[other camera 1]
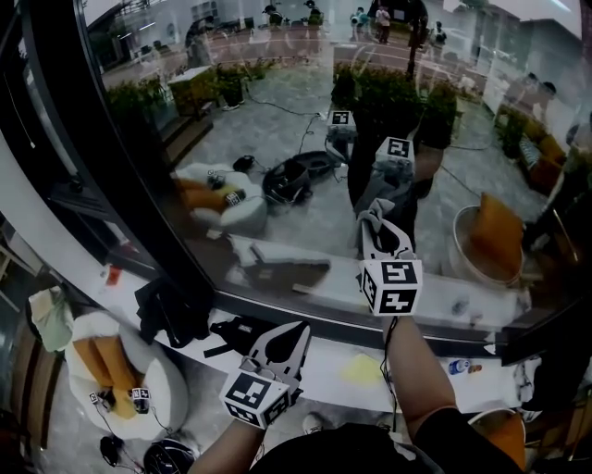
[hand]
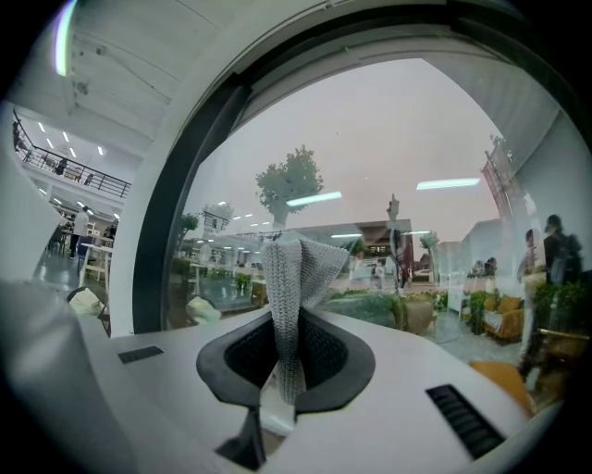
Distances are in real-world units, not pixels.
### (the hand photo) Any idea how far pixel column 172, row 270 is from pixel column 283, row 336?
~0.655 m

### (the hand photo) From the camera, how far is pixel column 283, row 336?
The camera is 0.188 m from pixel column 283, row 336.

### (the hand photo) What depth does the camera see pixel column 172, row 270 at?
Close to 0.529 m.

